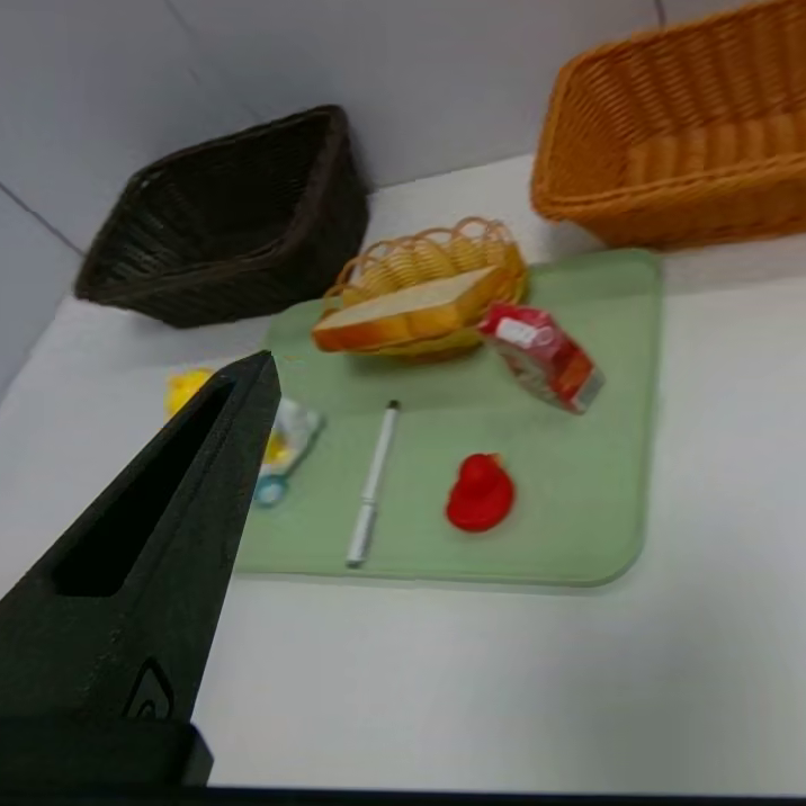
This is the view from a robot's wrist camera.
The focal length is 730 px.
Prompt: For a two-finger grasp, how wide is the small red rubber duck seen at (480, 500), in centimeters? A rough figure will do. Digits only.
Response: 4

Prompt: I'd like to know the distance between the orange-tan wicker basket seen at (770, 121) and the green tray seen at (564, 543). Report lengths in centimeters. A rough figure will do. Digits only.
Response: 37

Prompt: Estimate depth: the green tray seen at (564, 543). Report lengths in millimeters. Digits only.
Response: 451

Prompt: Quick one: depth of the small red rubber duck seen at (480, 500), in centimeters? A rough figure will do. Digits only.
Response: 46

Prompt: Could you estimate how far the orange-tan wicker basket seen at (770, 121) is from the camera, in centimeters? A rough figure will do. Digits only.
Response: 57

